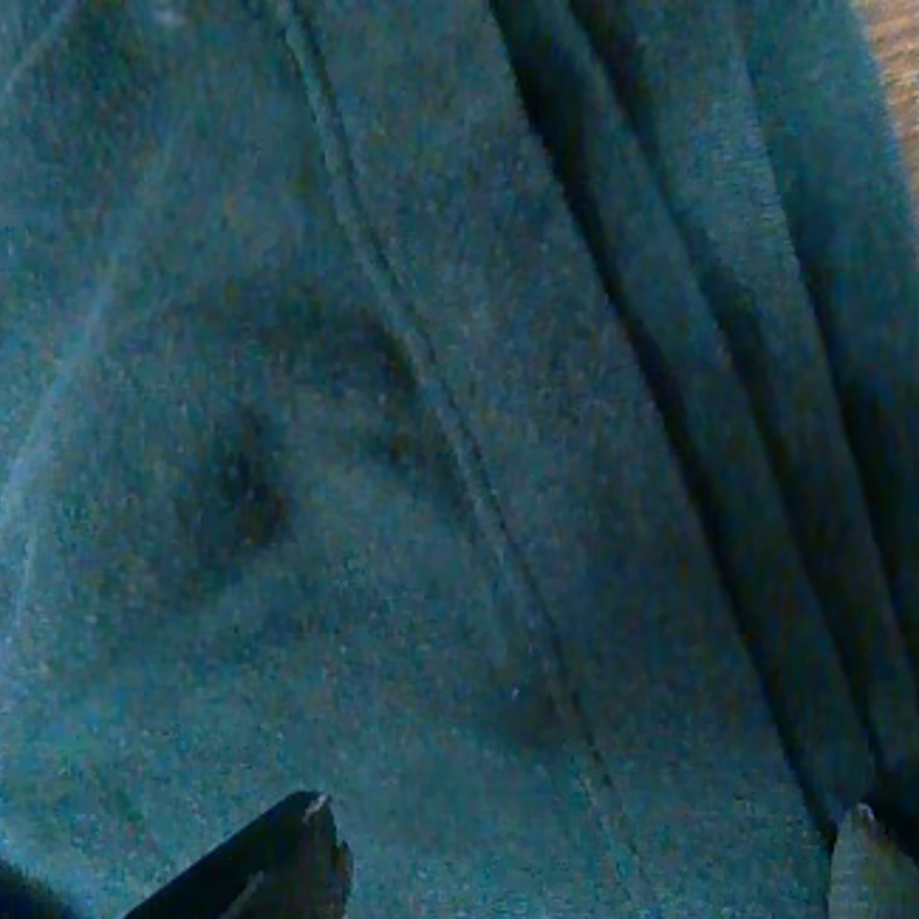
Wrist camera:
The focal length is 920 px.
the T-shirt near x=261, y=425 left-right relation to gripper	left
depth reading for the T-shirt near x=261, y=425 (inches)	5
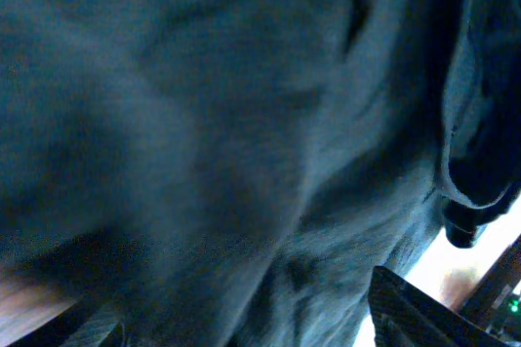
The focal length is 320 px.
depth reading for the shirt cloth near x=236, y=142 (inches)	4
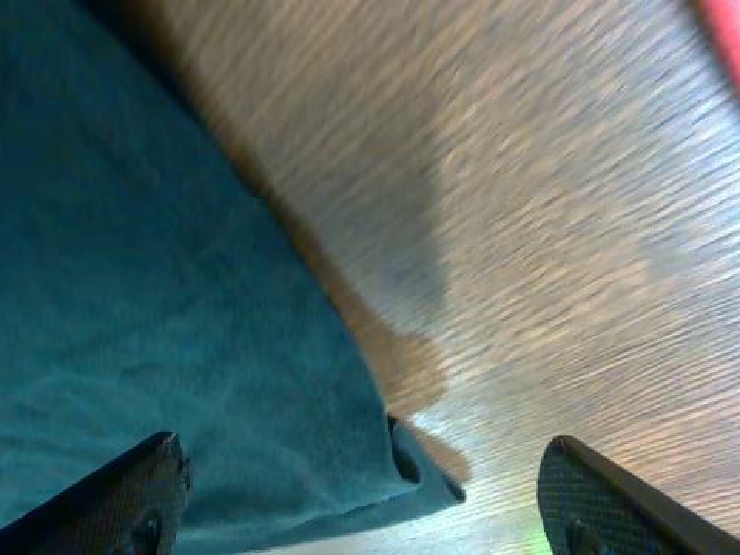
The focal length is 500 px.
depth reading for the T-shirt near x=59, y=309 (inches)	7
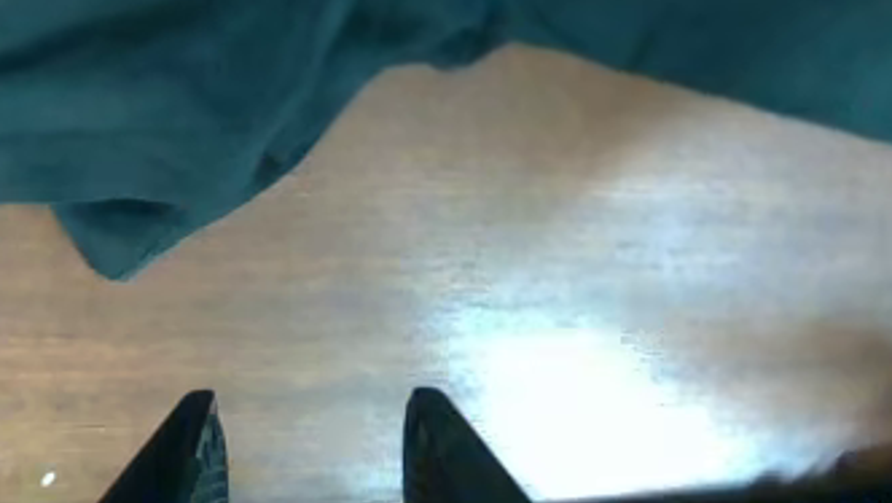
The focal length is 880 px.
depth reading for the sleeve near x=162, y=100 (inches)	11
